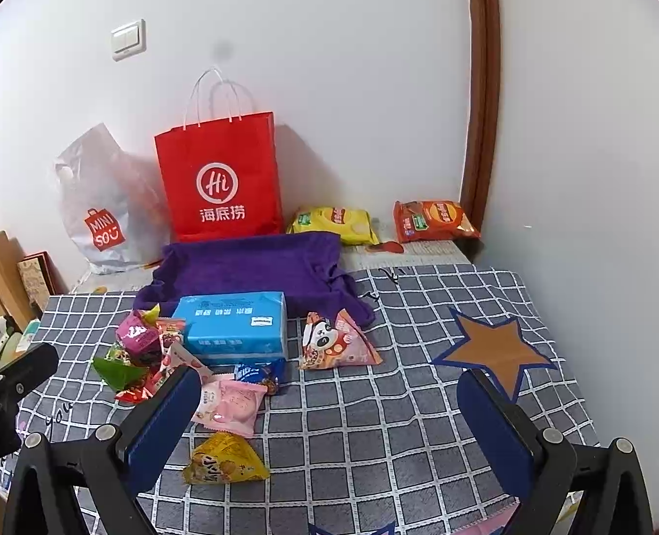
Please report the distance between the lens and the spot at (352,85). 22 in
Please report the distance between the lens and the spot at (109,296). 18 in
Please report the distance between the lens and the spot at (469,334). 16 in
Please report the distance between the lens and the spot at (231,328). 14 in
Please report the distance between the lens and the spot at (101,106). 19 in
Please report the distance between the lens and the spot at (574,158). 14 in
